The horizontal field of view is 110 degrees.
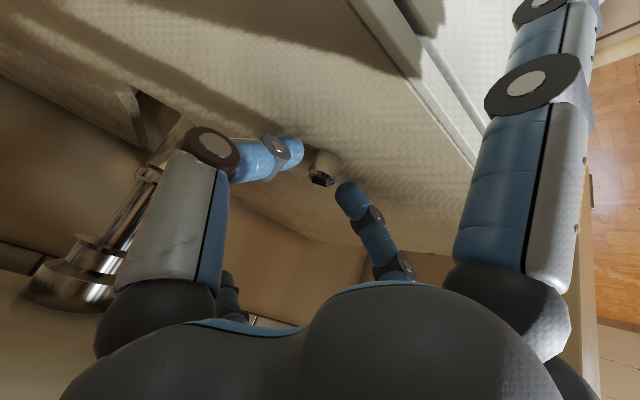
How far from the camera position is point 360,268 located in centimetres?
60.9

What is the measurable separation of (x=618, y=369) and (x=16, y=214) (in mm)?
3306

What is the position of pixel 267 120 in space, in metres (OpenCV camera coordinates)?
(-0.037, -0.056, 0.158)

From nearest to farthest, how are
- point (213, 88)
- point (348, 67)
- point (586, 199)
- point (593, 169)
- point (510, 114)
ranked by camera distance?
point (510, 114) < point (348, 67) < point (213, 88) < point (586, 199) < point (593, 169)

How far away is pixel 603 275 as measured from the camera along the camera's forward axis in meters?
1.30

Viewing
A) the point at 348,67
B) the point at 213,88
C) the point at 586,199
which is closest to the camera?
the point at 348,67

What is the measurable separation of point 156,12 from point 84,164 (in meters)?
0.34

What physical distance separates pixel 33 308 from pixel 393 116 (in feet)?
0.90

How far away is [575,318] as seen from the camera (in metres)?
0.29

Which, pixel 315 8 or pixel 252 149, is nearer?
pixel 315 8

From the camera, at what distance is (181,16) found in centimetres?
10.7

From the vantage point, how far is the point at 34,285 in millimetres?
172

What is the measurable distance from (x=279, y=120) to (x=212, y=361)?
0.457ft

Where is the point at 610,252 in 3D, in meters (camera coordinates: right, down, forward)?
(1.398, 0.253, 1.084)

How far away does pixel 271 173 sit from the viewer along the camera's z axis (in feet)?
0.42

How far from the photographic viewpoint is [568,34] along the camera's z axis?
0.216 feet

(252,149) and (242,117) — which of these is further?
(242,117)

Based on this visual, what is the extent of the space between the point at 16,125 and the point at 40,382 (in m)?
0.35

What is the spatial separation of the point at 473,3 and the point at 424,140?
0.273 ft

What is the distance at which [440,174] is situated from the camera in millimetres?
141

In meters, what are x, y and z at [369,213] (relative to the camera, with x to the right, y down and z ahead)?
(0.037, 0.010, 0.167)

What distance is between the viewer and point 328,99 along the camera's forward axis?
0.12 metres

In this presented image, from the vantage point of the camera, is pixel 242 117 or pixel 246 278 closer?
pixel 242 117
